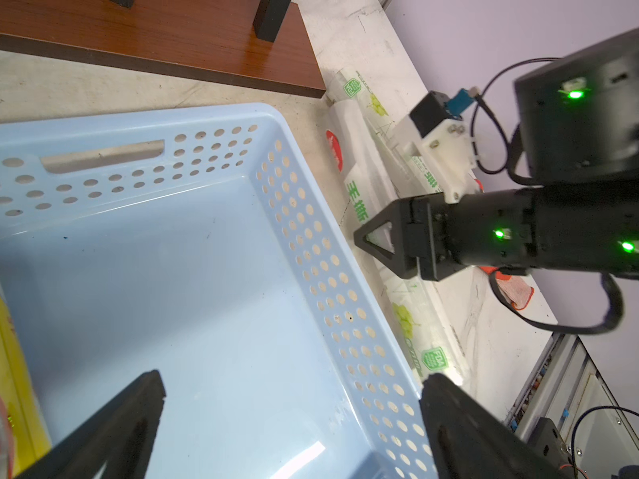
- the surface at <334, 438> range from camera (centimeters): 24.3
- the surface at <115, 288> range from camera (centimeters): 19.0
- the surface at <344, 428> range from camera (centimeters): 25.0
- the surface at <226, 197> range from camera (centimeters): 25.9
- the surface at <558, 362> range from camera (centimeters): 47.9
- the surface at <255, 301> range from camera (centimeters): 24.3
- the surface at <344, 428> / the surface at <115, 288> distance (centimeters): 22.4
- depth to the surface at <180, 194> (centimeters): 23.7
